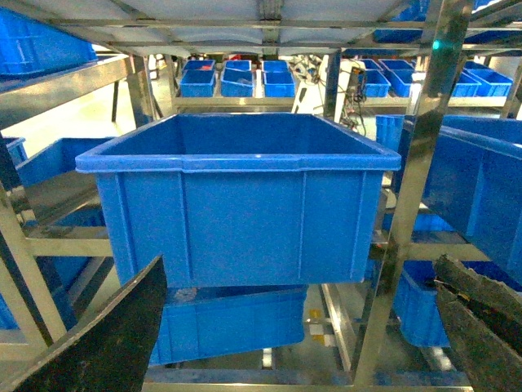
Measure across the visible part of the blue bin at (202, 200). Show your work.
Real size ≈ 30.6 cm
Edges: (102, 204), (378, 195)
Size in the image = √((378 − 102)² + (204 − 195)²) = 276 px
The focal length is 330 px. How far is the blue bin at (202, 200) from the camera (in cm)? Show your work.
Depth = focal length × real size / size in the image = 330 × 30.6 / 276 = 36.6 cm
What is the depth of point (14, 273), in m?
0.616
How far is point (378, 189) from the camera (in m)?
0.376
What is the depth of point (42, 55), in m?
0.801
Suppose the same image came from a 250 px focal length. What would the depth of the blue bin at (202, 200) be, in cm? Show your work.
Depth = focal length × real size / size in the image = 250 × 30.6 / 276 = 27.7 cm
